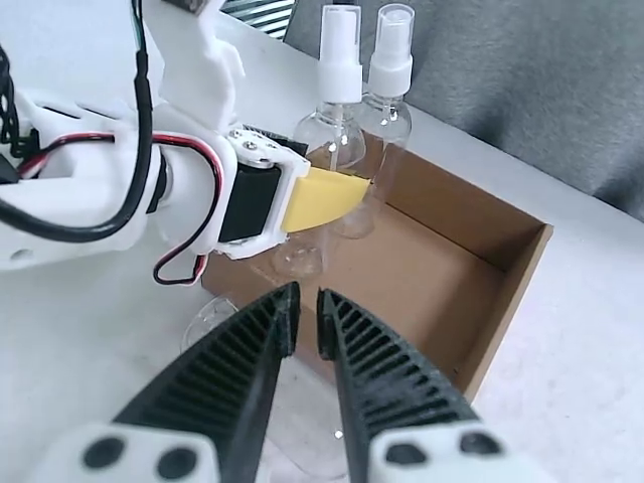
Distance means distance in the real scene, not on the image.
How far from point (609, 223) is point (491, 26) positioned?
0.707 feet

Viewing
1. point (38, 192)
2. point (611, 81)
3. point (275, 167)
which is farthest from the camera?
point (611, 81)

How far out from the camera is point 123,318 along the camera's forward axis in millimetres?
252

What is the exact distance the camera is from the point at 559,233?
0.418 metres

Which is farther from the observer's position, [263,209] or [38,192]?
[263,209]

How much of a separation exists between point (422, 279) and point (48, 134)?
259 mm

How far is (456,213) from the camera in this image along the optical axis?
34.0 centimetres

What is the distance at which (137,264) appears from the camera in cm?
28.1

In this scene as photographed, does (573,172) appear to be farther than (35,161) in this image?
Yes

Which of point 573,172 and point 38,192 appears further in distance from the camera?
point 573,172

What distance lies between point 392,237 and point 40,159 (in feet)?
0.865

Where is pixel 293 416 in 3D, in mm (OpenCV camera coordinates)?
(-19, 90, 234)

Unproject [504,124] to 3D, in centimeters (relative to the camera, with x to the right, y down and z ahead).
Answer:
(17.3, -11.7, 45.2)

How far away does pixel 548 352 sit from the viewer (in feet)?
1.040

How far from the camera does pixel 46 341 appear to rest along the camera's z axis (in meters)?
0.235

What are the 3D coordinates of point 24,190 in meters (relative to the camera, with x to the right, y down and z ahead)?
(-0.082, -0.014, 0.122)

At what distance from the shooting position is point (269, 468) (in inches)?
8.43

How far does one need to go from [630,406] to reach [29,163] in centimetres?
35.2

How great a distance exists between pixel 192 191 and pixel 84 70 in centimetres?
37.8

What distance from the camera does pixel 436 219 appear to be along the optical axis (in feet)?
1.168

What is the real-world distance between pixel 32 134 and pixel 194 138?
5.0 centimetres

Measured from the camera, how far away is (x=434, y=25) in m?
0.434

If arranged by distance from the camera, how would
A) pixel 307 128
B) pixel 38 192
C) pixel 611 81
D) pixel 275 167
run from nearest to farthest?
pixel 38 192 → pixel 275 167 → pixel 307 128 → pixel 611 81
